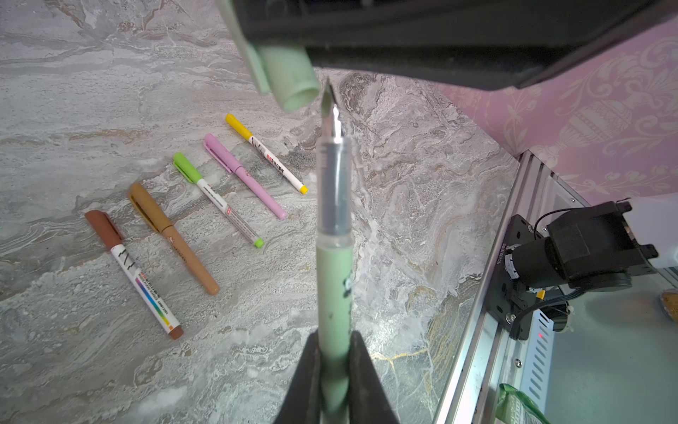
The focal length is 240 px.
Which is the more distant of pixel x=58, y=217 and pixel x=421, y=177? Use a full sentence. Between pixel x=58, y=217 and pixel x=421, y=177, the more distant from the lens is pixel x=421, y=177.
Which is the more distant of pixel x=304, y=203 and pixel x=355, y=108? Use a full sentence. Between pixel x=304, y=203 and pixel x=355, y=108, the more distant from the lens is pixel x=355, y=108.
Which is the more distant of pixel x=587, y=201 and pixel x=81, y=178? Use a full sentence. Between pixel x=587, y=201 and pixel x=81, y=178, the more distant from the lens is pixel x=587, y=201.
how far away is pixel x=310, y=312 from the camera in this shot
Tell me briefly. The camera depth at pixel x=310, y=312 is 26 centimeters.
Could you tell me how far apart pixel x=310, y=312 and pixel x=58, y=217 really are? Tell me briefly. The straight-line distance between pixel x=310, y=312 and pixel x=58, y=217 is 26 centimeters.
